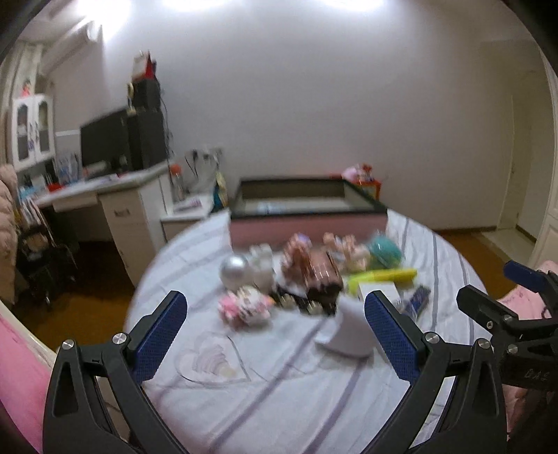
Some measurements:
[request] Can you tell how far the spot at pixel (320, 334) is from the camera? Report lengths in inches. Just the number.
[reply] 7.7
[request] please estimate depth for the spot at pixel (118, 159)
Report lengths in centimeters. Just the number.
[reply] 122.0
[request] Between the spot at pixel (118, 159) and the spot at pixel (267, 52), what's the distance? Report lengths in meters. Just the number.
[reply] 1.298
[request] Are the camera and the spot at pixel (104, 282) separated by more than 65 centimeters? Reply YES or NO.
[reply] YES.
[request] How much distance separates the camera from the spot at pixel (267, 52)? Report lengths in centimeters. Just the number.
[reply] 107.5
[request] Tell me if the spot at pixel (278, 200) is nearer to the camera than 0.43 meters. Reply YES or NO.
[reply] NO.
